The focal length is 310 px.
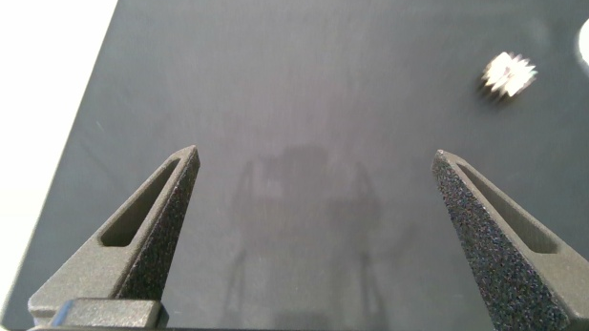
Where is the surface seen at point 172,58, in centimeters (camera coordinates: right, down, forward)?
(-13.8, -12.1, 34.7)

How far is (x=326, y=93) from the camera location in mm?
325

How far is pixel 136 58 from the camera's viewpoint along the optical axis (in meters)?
0.348

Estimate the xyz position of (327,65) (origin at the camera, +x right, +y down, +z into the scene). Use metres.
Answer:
(0.037, -0.109, 0.339)

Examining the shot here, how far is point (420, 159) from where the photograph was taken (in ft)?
0.959

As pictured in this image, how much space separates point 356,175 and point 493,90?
167mm

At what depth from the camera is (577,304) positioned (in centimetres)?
6.5

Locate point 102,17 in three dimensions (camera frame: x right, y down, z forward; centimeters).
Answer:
(-23.6, -18.2, 37.5)

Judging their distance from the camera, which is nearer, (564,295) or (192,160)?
(564,295)

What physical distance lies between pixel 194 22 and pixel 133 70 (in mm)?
92

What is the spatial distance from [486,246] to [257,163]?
225 mm

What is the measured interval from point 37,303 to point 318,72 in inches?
12.30

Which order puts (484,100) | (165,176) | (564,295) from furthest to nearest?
1. (484,100)
2. (165,176)
3. (564,295)

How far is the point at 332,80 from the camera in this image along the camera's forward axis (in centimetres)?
33.1

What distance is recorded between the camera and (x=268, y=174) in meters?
0.291

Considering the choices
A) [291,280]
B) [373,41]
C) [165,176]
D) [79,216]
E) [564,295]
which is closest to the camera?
[564,295]

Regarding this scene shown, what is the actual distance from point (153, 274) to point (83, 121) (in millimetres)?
308

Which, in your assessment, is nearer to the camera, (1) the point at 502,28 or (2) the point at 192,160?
(2) the point at 192,160

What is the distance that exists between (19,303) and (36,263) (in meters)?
0.032

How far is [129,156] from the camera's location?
0.299m

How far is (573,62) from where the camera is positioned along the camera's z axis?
33.0 cm

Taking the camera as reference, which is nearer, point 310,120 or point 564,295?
point 564,295

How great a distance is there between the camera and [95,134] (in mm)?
310
